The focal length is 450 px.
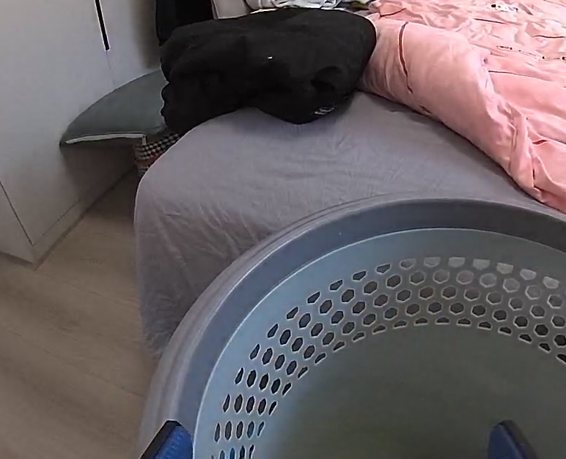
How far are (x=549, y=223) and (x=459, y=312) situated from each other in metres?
0.081

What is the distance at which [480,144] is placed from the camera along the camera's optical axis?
0.536 m

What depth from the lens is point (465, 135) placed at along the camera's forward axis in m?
0.562

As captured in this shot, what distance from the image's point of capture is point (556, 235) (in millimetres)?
212

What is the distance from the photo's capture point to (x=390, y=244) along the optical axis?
0.234m

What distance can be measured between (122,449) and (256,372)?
0.743 m

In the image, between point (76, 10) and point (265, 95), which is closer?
point (265, 95)

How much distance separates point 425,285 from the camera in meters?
0.251

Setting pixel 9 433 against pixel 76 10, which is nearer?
pixel 9 433

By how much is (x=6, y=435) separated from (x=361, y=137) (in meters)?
0.957

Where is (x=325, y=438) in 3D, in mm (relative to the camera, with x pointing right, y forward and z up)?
(28, 292, -146)

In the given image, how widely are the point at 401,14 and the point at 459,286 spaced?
1064 millimetres

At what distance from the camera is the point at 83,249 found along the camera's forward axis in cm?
125.2

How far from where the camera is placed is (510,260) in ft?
0.758

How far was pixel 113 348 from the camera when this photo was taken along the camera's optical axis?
967 mm

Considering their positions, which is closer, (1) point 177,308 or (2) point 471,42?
(1) point 177,308

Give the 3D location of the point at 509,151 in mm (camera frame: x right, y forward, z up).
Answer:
(271, 499, 107)

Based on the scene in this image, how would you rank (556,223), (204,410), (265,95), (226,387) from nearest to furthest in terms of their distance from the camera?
1. (204,410)
2. (226,387)
3. (556,223)
4. (265,95)

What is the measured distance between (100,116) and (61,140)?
16.4cm

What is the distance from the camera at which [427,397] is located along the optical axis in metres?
0.294

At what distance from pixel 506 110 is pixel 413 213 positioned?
39.2 centimetres

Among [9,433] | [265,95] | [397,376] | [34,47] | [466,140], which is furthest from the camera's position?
[34,47]

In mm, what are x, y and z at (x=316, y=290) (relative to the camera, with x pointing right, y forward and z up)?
(17, 225, -31)
